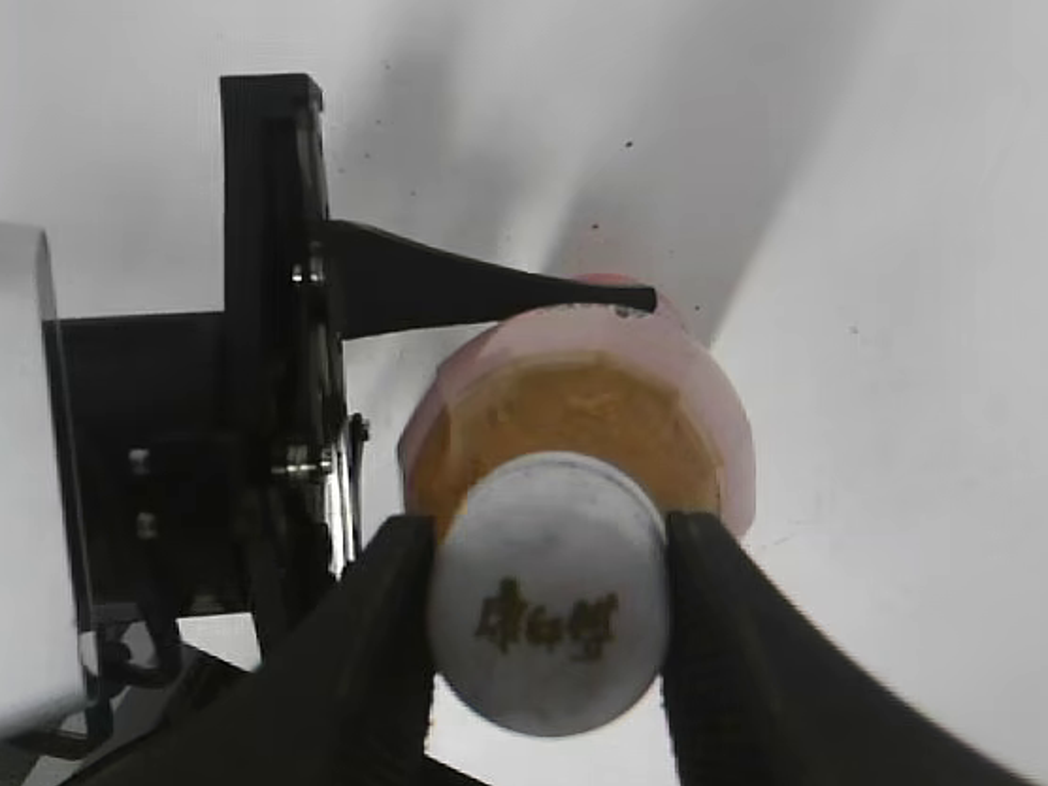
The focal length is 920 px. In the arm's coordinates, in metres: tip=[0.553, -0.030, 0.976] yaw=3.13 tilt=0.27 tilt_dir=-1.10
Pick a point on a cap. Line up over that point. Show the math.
Cap: pixel (549, 619)
Spot straight below the gripper: (553, 584)
Gap right in the picture ≈ 0.002 m
Gap up in the picture ≈ 0.004 m
Picture right, in the arm's axes = (cos(yaw), sin(yaw)) = (cos(3.13), sin(3.13)) = (-1.000, 0.012)
Picture up, in the arm's axes = (-sin(yaw), cos(yaw)) = (-0.012, -1.000)
Move = gap right × picture right + gap up × picture up = 0.002 × (-1.000, 0.012) + 0.004 × (-0.012, -1.000) = (-0.002, -0.004) m
Target = tip + move = (0.553, -0.030) + (-0.002, -0.004) = (0.551, -0.034) m
Length of the move = √((-0.002)² + (-0.004)²) = 0.004 m
Already lined up (within 0.02 m)? 0.004 < 0.02, so yes
